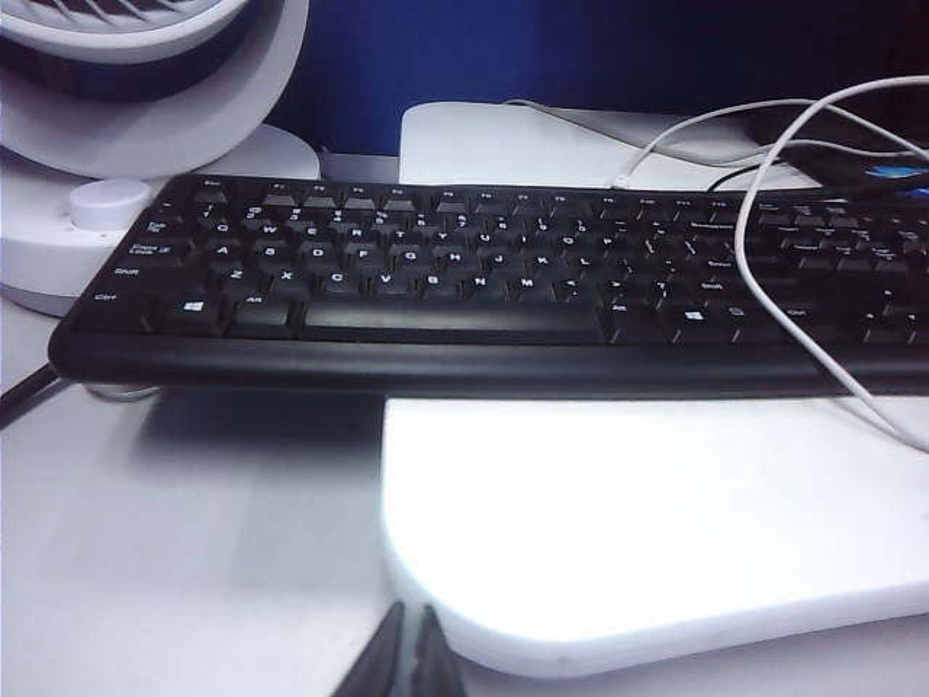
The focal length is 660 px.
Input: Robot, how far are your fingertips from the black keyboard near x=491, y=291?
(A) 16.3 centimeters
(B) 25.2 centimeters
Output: (A) 16.3 centimeters
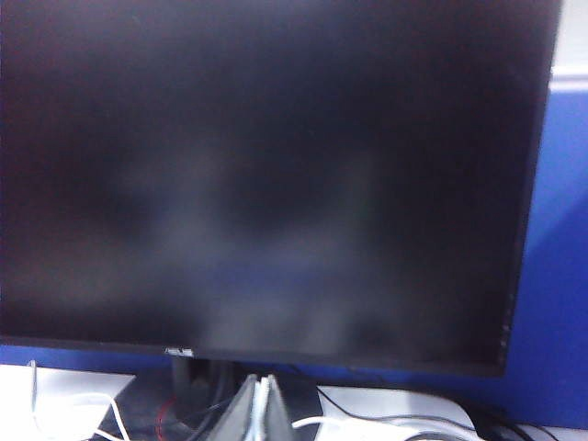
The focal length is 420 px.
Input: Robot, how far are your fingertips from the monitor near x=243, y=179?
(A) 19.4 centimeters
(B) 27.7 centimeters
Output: (B) 27.7 centimeters
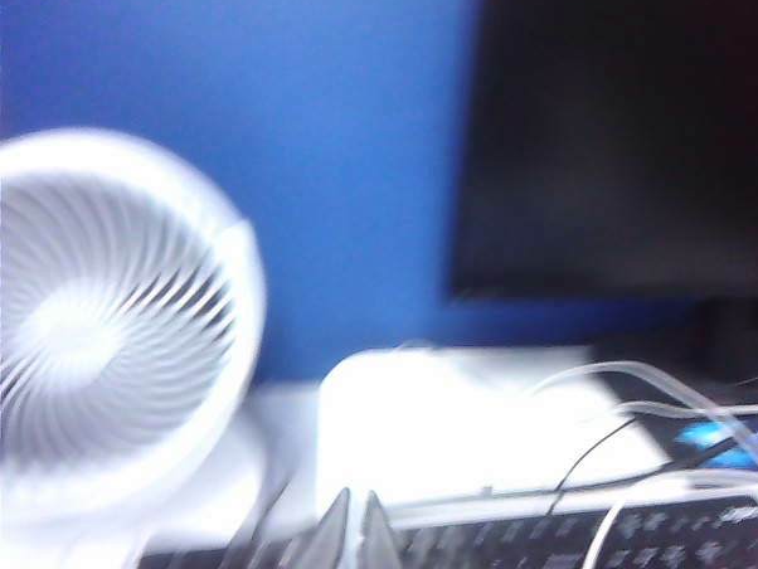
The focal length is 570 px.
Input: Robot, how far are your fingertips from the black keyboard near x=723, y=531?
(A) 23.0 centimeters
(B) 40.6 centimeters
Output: (B) 40.6 centimeters
